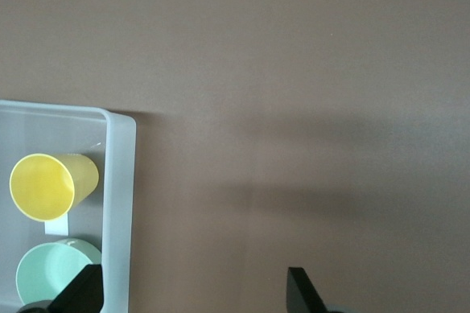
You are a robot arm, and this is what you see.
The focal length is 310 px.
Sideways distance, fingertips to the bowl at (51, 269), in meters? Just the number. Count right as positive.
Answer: -0.229
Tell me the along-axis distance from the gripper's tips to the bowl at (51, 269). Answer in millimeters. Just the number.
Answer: 278
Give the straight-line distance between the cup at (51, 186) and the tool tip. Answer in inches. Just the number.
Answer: 12.0
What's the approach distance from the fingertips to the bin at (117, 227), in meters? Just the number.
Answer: 0.206
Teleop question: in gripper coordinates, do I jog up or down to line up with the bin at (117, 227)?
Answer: down
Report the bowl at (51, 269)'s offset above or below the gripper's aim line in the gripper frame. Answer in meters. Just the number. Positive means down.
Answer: 0.113
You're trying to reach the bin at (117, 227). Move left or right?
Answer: left
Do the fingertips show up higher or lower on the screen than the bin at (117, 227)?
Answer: lower
